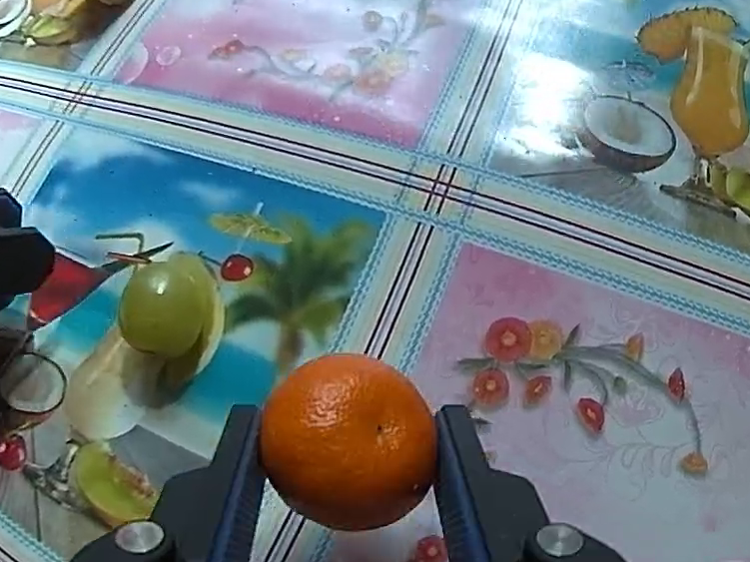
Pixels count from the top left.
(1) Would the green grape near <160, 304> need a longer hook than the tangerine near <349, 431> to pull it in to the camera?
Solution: yes
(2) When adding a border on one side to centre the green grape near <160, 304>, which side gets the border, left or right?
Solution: left
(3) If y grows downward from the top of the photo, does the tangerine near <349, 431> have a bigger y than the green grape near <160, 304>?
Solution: yes
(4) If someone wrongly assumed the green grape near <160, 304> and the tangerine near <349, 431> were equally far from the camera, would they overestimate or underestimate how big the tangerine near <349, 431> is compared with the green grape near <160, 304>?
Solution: overestimate
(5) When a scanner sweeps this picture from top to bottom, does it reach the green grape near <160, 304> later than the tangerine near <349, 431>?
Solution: no
